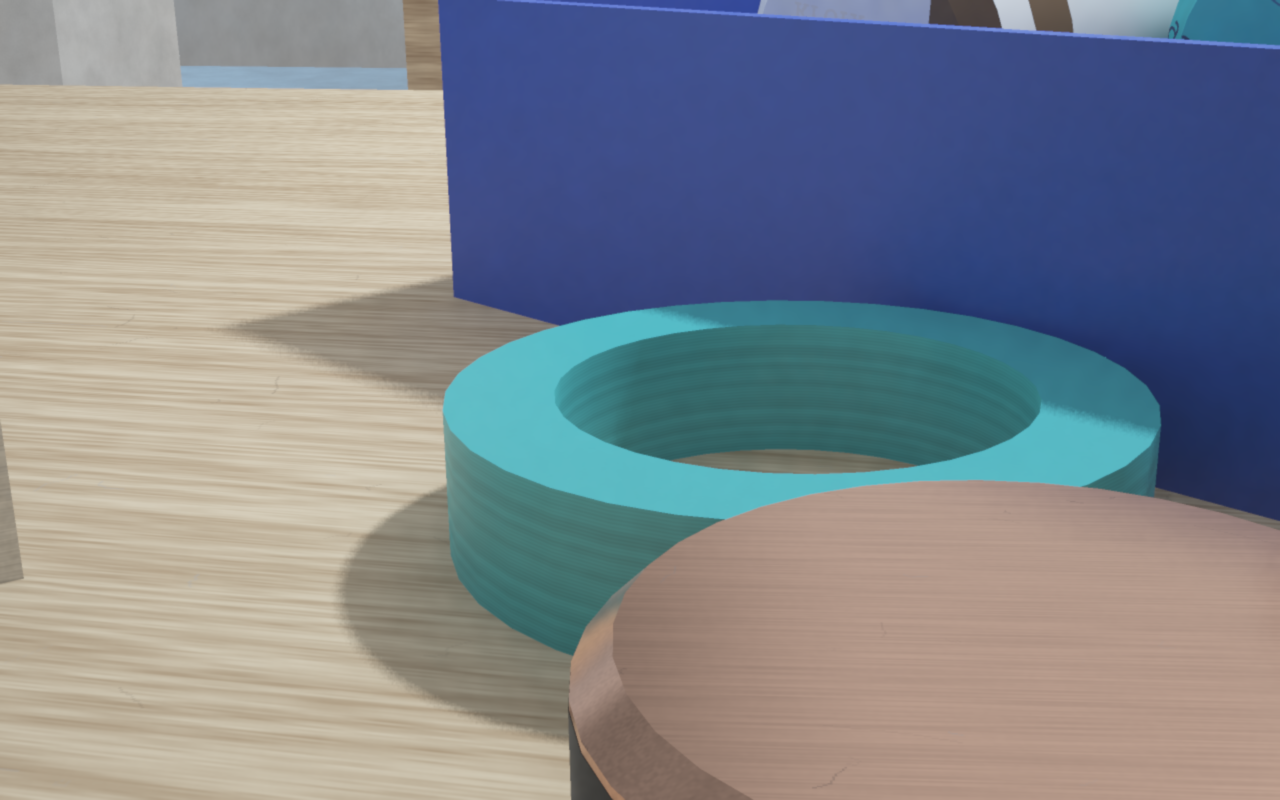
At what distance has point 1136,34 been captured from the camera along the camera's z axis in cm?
36.6

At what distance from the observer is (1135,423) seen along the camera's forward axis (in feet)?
0.758

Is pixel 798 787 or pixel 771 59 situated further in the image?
pixel 771 59

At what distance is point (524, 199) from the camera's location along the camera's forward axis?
0.375 m

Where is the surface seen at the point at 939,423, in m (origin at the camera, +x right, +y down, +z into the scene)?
(0.053, 0.004, 0.278)

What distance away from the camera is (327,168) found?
0.593m

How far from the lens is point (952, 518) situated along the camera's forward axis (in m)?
0.169

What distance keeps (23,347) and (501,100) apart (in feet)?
0.411

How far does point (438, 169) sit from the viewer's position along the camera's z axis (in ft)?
1.928

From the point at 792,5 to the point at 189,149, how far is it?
35.7cm

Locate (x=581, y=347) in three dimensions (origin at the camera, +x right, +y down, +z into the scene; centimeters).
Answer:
(-1.0, -0.9, 27.3)

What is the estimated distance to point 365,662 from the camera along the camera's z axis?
215 mm

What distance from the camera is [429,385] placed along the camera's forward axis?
0.333 metres

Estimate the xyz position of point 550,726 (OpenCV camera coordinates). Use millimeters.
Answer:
(-11, 41, 198)

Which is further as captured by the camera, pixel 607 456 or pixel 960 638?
pixel 607 456

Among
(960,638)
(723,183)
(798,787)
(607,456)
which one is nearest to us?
(798,787)

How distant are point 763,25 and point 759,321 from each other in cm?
6.4

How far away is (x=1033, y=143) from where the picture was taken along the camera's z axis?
10.77 inches

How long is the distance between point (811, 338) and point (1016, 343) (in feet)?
0.120

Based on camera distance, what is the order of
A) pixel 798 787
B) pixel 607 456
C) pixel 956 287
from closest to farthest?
pixel 798 787 → pixel 607 456 → pixel 956 287

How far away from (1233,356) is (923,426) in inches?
2.10

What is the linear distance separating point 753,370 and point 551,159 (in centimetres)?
10.1

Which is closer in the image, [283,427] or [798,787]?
[798,787]
